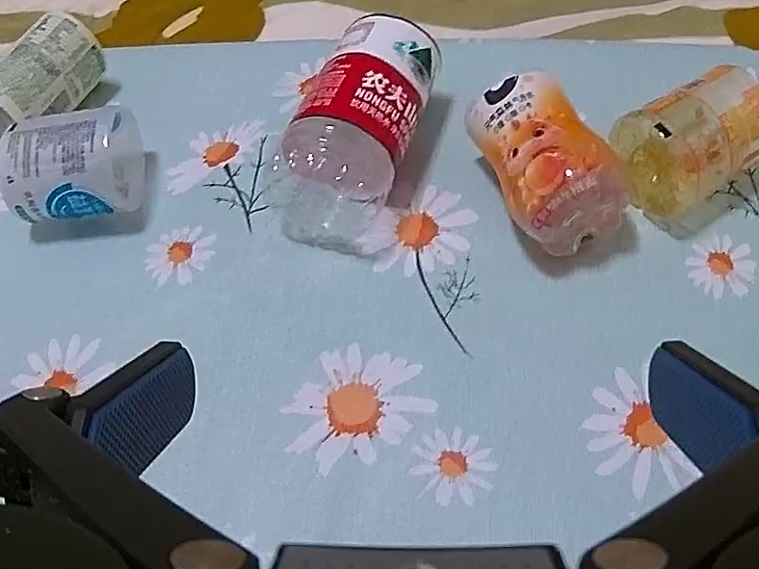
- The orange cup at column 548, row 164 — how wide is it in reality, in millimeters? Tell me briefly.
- About 54mm, judging by the image.
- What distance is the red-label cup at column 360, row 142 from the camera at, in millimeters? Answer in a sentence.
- I'd say 348mm.
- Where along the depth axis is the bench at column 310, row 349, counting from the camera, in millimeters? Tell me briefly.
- Somewhere near 334mm.
